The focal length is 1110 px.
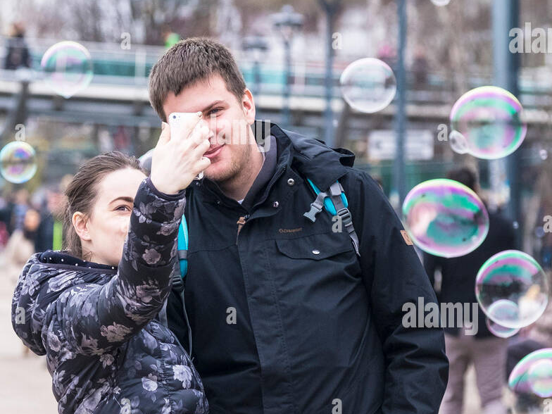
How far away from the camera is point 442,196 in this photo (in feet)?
18.9

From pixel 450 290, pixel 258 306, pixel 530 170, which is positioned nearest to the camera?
pixel 258 306

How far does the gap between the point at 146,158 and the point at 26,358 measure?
9.72 meters

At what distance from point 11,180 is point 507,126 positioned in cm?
345

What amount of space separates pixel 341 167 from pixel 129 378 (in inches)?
31.9

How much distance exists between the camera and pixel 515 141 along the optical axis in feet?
22.5

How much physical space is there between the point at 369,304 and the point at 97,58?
74.9 feet

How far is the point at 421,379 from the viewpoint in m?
2.87

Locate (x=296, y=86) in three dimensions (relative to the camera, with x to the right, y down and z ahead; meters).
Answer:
(0.47, -2.78, 25.59)

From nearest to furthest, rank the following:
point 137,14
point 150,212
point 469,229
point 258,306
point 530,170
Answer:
point 150,212 → point 258,306 → point 469,229 → point 530,170 → point 137,14

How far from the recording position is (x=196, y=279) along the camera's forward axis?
2.85 metres

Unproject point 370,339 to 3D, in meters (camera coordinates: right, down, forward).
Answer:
(0.25, 0.35, 2.94)

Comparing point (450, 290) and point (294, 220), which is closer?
point (294, 220)

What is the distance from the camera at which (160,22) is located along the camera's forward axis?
101 ft

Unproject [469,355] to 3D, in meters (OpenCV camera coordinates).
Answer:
(1.29, 0.99, 7.48)

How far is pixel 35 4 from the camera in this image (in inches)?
1461

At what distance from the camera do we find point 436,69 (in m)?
26.9

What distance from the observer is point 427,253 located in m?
8.10

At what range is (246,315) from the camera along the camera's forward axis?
282 cm

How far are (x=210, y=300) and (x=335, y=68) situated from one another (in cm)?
2668

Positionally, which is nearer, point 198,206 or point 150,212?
point 150,212

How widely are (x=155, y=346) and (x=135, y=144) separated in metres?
26.9

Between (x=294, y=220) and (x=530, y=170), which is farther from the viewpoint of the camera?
(x=530, y=170)
